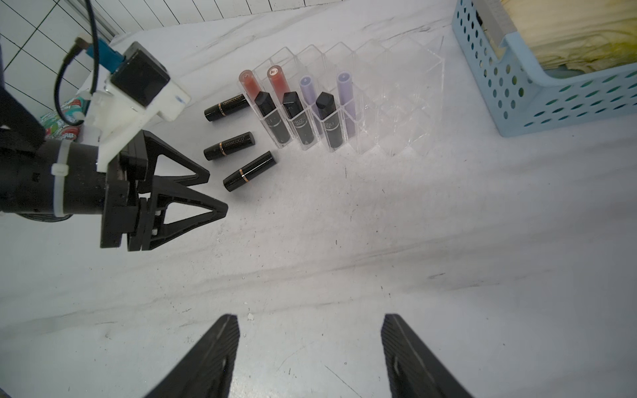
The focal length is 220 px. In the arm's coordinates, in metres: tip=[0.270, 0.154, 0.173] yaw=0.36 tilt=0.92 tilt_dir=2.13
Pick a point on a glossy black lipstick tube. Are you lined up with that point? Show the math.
Glossy black lipstick tube: at (264, 162)
Where the gripper would land, going straight down: (347, 316)
Gap right in the picture: about -0.104 m
Gap up in the picture: about 0.181 m
Picture right, in the arm's axes = (cos(yaw), sin(yaw)) = (cos(0.36), sin(0.36)) = (0.936, 0.352)
Picture up, in the arm's axes = (-sin(yaw), cos(yaw)) = (-0.352, 0.936)
Move = gap right * picture right + gap up * picture up = -0.104 * (0.936, 0.352) + 0.181 * (-0.352, 0.936) = (-0.161, 0.133) m
Goal = tip + move = (0.270, 0.154) + (-0.161, 0.133) = (0.109, 0.287) m
Distance to move = sqrt((-0.161)^2 + 0.133^2) = 0.209 m
Lined up (within 0.02 m)? 0.209 >= 0.02, so no
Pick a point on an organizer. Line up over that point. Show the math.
Organizer: at (534, 102)
Where the gripper would land, going straight down: (347, 316)
Gap right in the picture: about 0.186 m
Gap up in the picture: about 0.168 m
Picture right, in the arm's axes = (cos(yaw), sin(yaw)) = (cos(0.36), sin(0.36)) = (0.936, 0.352)
Picture up, in the arm's axes = (-sin(yaw), cos(yaw)) = (-0.352, 0.936)
Move = gap right * picture right + gap up * picture up = 0.186 * (0.936, 0.352) + 0.168 * (-0.352, 0.936) = (0.115, 0.223) m
Goal = tip + move = (0.270, 0.154) + (0.115, 0.223) = (0.385, 0.377) m
Distance to move = sqrt(0.115^2 + 0.223^2) = 0.251 m
Already lined up (within 0.02 m)? 0.251 >= 0.02, so no
